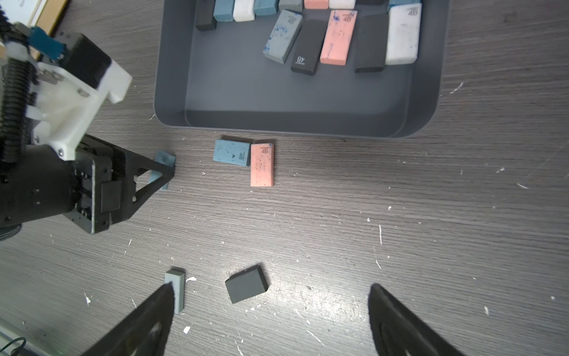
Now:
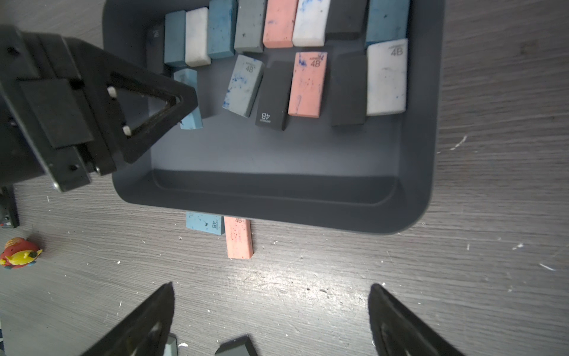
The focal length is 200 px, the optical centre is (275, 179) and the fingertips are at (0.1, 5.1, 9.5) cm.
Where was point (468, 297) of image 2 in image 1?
[460, 215]
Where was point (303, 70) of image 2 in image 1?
[336, 23]
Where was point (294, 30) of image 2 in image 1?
out of view
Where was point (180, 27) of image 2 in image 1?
out of view
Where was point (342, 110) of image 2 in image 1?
[366, 56]
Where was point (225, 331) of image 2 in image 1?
[236, 262]
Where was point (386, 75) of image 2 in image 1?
[404, 29]
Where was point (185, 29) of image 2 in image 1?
out of view
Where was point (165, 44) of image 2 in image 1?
[216, 0]
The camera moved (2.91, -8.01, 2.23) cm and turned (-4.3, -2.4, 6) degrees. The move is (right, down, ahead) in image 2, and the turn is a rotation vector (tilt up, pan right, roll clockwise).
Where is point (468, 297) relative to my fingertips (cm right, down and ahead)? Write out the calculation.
Same point in image 1: (460, 215)
Lens distortion: small
Without the rotation = (460, 215) rotated by (4.3, 2.4, -6) degrees = (477, 180)
Disparity in y = 180 - 297 = -117 px
Pixels from centre = 180 - 179 = 1 px
Depth = (focal length * move down - pixels from centre * move ahead) / disparity = (200 * (-8.01) - 1 * 2.23) / (-117) = (-1602 - 2.23) / (-117) = -1604.23 / (-117) = 13.7 cm
Right of the camera ~ 13.3 cm
Down from the camera ~ 7.6 cm
Offset = (right, down, depth) - fingertips = (13.3, 7.6, 13.7) - (0.1, 5.1, 9.5) = (13.2, 2.5, 4.2) cm
Between the fingers? no
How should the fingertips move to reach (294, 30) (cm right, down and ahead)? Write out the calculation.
Same point in image 1: out of view, so can't triangulate
Depth by eye ~ 15.7 cm
Right of the camera ~ 1.5 cm
Down from the camera ~ -10.9 cm
Offset = (right, down, depth) - fingertips = (1.5, -10.9, 15.7) - (0.1, 5.1, 9.5) = (1.4, -16.0, 6.2) cm
Between the fingers? no
